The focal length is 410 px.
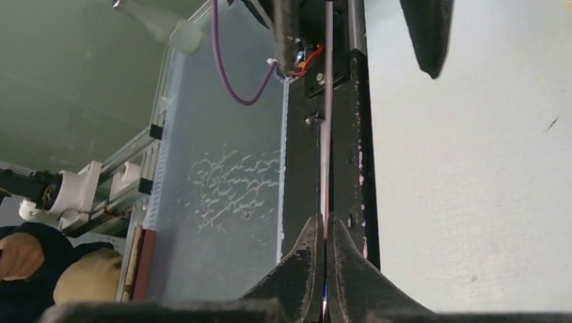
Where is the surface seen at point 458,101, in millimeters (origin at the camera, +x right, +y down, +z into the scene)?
(160, -55, 362)

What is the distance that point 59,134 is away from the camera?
70.95 inches

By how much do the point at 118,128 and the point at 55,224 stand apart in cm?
85.2

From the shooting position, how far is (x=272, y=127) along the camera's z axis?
0.573 m

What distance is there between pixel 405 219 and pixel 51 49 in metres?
1.519

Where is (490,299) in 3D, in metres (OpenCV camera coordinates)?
(0.152, 0.102, 0.281)

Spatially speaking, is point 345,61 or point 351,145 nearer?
point 351,145

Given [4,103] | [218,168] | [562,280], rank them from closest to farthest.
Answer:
[562,280]
[218,168]
[4,103]

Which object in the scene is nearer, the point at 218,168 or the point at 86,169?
the point at 218,168

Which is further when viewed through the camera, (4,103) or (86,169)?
(4,103)

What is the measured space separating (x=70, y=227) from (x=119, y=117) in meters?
0.860

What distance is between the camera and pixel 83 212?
0.989 meters

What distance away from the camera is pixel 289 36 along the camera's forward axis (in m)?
0.139

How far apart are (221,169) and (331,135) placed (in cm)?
22.7

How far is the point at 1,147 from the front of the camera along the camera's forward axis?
1.814 meters

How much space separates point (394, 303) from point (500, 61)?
0.341 metres

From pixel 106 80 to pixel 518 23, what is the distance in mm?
1564

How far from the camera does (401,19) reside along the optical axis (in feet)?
1.499

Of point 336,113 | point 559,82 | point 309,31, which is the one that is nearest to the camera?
point 559,82

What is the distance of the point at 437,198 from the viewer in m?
0.344

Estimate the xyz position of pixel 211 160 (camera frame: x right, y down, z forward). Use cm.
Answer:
(-11.9, -0.2, 67.5)

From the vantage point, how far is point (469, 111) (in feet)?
1.146

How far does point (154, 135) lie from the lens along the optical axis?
88.0 cm
